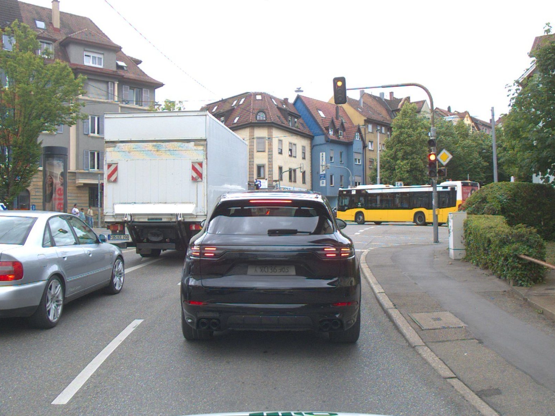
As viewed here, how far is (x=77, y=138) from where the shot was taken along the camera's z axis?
52417mm

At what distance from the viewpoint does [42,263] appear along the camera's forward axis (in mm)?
6519

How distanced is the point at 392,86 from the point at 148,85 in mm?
40765

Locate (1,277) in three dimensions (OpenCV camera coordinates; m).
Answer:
(-3.02, 0.73, 6.06)

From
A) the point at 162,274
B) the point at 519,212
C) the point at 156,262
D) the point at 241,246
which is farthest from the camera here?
the point at 519,212

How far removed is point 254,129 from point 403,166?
1868 cm

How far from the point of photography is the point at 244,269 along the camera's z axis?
17.8 ft

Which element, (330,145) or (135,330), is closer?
(135,330)

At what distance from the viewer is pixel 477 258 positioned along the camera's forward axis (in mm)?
11870

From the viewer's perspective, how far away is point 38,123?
1067 inches

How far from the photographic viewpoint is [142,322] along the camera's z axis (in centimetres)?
718

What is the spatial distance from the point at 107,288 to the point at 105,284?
37 centimetres

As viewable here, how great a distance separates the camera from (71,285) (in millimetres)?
7256

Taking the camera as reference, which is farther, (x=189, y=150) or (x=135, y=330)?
(x=189, y=150)

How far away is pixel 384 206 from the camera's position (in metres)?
44.5

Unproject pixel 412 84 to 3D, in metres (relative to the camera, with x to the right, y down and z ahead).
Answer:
(4.96, -4.36, 20.74)

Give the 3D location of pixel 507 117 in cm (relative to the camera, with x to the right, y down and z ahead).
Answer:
(717, -268, 1758)

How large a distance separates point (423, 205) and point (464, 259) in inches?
1173

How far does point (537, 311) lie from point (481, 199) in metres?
9.44

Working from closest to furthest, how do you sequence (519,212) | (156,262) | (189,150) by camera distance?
(189,150)
(156,262)
(519,212)

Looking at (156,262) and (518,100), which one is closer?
(156,262)

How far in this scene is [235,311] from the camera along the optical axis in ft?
18.1

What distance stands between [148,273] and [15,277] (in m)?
5.95
